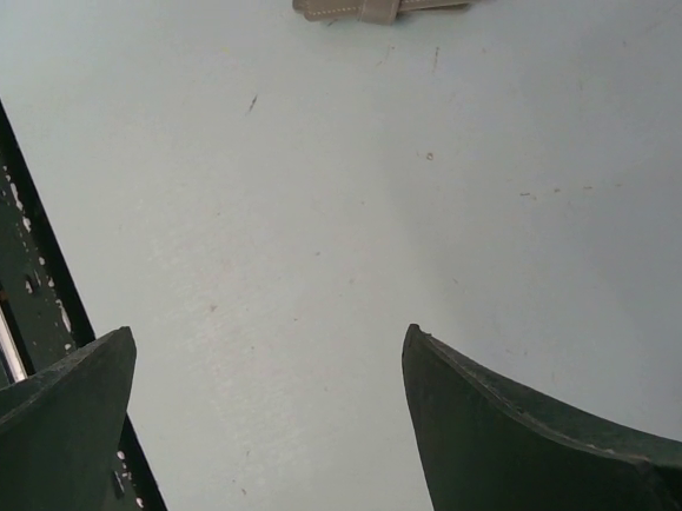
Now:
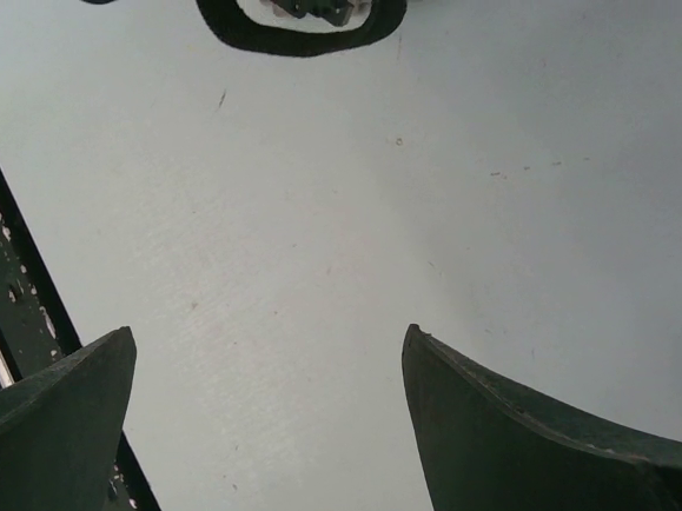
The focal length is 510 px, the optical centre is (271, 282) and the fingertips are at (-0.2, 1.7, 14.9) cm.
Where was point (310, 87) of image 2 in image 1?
[343, 96]
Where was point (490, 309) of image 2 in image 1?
[511, 328]
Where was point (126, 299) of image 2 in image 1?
[144, 298]
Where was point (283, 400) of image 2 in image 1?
[297, 408]
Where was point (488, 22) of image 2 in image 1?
[526, 42]
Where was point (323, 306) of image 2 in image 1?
[343, 316]
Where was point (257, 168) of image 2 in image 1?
[285, 174]
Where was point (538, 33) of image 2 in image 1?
[577, 56]
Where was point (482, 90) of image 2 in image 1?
[517, 109]
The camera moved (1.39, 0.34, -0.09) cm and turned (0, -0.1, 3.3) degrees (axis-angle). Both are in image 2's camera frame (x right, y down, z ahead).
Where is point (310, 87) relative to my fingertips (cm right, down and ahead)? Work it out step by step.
Match in image 1: (343, 96)
Lens distortion: small
Without the rotation = (343, 96) rotated by (0, 0.1, -3.3) degrees = (333, 92)
Shift in x = 333 − 310 = 23 px
Pixels from centre = 333 − 271 = 62 px
Depth = (focal length × move right − pixels from centre × move ahead) ÷ shift = (510 × 1.39 − 62 × (-0.09)) ÷ 23 = (708.9 − (-5.58)) ÷ 23 = 714.48 ÷ 23 = 31.1 cm
Right of the camera = (x − centre x) × depth ÷ focal length = (310 − 271) × 31.1 ÷ 510 = 2.4 cm
Down from the camera = (y − centre y) × depth ÷ focal length = (87 − 282) × 31.1 ÷ 510 = -11.9 cm
Offset = (right, down, depth) − fingertips = (2.4, -11.9, 31.1) − (-0.2, 1.7, 14.9) = (2.6, -13.6, 16.2) cm
Would the fingertips close on that exact spot? no
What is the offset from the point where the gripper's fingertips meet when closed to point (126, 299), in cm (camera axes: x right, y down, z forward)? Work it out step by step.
Match in image 1: (144, 298)
Lens distortion: small
Without the rotation = (144, 298) rotated by (0, 0.1, -3.3) degrees = (146, 305)
Shift in x = 146 − 126 = 20 px
Pixels from centre = 146 − 271 = -125 px
Depth = (focal length × move right − pixels from centre × move ahead) ÷ shift = (510 × 1.39 − (-125) × (-0.09)) ÷ 20 = (708.9 − 11.25) ÷ 20 = 697.65 ÷ 20 = 34.9 cm
Right of the camera = (x − centre x) × depth ÷ focal length = (126 − 271) × 34.9 ÷ 510 = -9.9 cm
Down from the camera = (y − centre y) × depth ÷ focal length = (299 − 282) × 34.9 ÷ 510 = 1.2 cm
Offset = (right, down, depth) − fingertips = (-9.9, 1.2, 34.9) − (-0.2, 1.7, 14.9) = (-9.7, -0.5, 20.0) cm
Would the fingertips close on that exact spot? no
